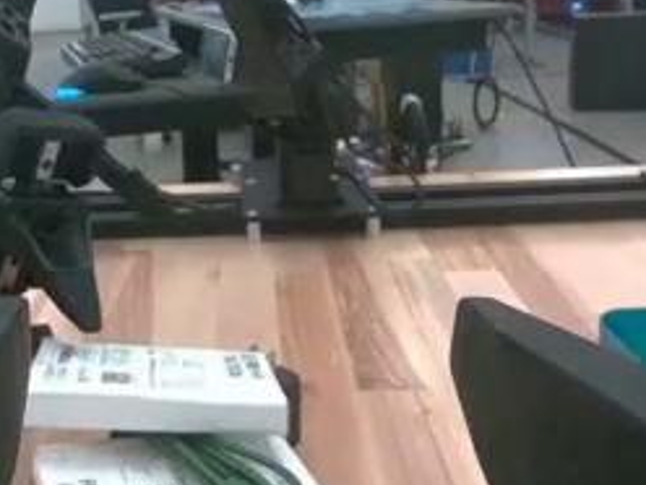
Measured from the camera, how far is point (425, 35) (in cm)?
127.9

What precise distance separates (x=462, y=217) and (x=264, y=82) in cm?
22.4

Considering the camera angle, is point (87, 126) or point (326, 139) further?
point (326, 139)

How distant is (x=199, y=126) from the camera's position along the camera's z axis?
3.893ft

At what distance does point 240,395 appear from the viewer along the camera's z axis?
1.199ft

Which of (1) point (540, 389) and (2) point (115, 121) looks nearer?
(1) point (540, 389)

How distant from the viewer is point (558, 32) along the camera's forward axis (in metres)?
4.923

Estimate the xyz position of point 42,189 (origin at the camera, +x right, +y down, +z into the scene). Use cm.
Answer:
(-14.9, -2.8, 43.3)

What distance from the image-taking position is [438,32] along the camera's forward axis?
50.53 inches

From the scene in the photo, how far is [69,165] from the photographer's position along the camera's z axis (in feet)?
1.441

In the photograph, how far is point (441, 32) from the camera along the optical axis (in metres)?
1.285

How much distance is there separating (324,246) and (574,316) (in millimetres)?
222

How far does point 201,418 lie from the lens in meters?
0.360

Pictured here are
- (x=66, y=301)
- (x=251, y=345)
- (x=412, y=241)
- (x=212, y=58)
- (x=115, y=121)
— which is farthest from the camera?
(x=212, y=58)

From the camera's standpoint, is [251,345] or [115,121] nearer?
[251,345]

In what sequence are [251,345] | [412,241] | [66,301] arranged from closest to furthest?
[66,301]
[251,345]
[412,241]

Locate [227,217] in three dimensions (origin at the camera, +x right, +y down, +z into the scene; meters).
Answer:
(-0.091, -0.023, 0.787)

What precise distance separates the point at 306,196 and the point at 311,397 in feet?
1.041

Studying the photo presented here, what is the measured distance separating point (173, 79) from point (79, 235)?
850 mm

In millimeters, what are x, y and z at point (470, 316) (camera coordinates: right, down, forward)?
(17, 9, 109)

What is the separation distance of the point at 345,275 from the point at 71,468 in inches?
14.39

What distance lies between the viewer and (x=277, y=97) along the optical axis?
2.409 ft

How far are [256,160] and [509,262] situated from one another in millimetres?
294
